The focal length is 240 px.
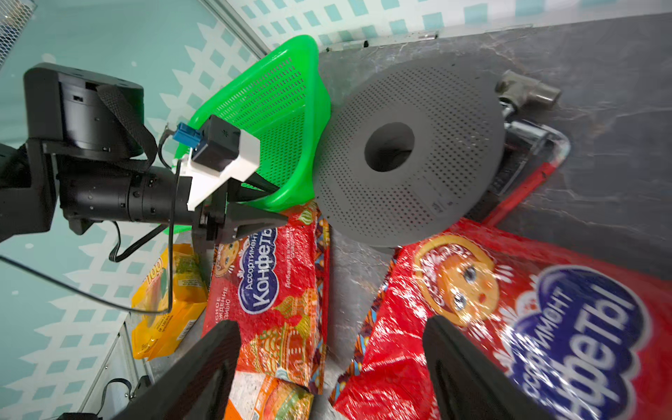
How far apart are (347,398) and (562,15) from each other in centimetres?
45.7

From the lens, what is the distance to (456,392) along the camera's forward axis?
7.7 centimetres

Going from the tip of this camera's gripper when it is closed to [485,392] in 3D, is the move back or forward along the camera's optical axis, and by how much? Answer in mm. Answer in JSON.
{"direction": "back", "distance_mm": 29}

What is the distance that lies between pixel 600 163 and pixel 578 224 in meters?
0.053

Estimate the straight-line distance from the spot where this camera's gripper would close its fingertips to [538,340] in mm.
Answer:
146

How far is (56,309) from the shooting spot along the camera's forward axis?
1.706 ft

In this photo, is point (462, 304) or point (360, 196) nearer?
point (462, 304)

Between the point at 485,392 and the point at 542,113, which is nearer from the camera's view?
the point at 485,392

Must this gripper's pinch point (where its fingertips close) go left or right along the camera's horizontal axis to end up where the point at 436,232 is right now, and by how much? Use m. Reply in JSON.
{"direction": "right", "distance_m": 0.089}

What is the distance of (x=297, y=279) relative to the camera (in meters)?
0.314

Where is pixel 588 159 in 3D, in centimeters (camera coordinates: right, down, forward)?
(22.7, -3.6, 20.6)

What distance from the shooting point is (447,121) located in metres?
0.223

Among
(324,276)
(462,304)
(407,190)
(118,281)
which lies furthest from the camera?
(118,281)

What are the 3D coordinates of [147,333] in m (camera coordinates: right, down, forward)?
(-0.329, 0.216, 0.420)

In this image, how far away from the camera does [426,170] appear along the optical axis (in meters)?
0.220

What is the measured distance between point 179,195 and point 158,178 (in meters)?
0.027

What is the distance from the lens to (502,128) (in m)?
0.195

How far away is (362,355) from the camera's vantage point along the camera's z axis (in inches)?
9.52

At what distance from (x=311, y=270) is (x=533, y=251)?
23.0cm

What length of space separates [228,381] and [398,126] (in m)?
0.249

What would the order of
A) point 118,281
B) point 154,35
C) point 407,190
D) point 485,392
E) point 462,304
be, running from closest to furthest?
1. point 485,392
2. point 462,304
3. point 407,190
4. point 154,35
5. point 118,281

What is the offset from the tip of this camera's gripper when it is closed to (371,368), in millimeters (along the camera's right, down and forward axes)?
(40, 102, 140)

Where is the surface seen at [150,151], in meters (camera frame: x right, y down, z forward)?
(-0.182, -0.049, 0.237)

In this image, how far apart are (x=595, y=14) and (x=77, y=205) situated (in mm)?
564

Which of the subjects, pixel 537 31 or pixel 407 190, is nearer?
pixel 407 190

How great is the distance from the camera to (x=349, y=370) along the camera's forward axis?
0.817ft

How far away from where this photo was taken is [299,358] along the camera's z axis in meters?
0.260
